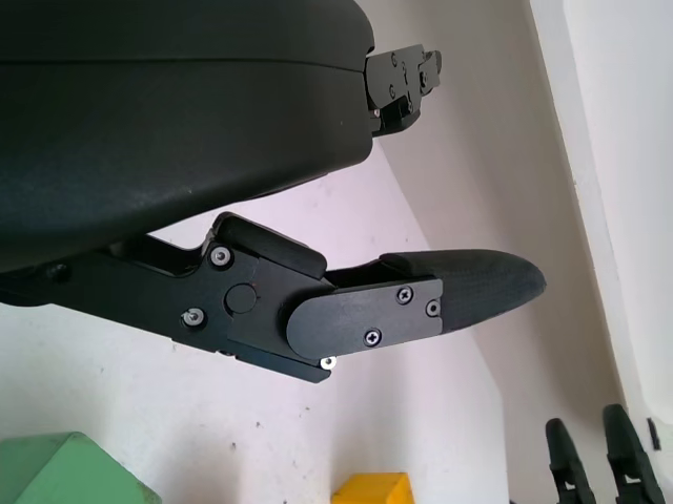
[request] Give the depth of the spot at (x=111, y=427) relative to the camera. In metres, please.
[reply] The spot at (x=111, y=427) sits about 0.198 meters away.
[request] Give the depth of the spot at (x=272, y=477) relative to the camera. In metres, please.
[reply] The spot at (x=272, y=477) sits about 0.281 meters away.
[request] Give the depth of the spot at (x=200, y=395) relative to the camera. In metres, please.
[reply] The spot at (x=200, y=395) sits about 0.247 meters away.
